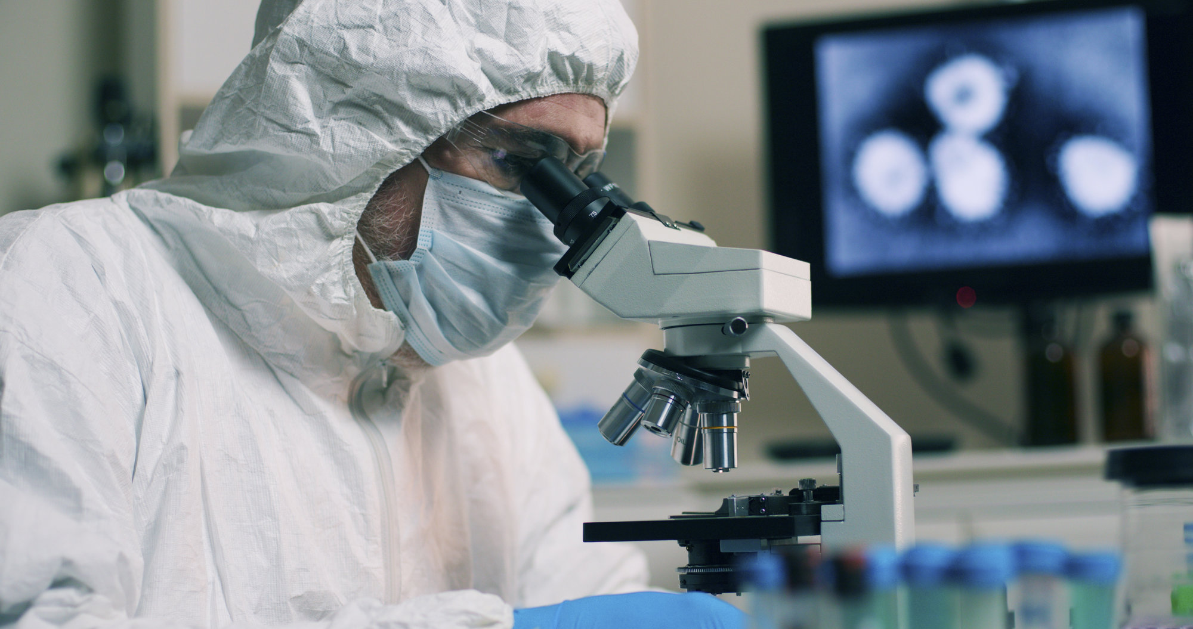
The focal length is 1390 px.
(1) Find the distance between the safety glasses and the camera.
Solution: 3.0 feet.
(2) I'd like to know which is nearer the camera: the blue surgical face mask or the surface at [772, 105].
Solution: The blue surgical face mask.
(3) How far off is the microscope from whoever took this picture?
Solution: 2.6 feet.
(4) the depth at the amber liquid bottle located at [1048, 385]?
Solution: 5.5 feet.
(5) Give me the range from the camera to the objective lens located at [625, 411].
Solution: 2.7 feet.
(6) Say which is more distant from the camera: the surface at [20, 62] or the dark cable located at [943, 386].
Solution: The dark cable located at [943, 386].
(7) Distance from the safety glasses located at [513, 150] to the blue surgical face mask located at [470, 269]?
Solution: 0.3 feet.
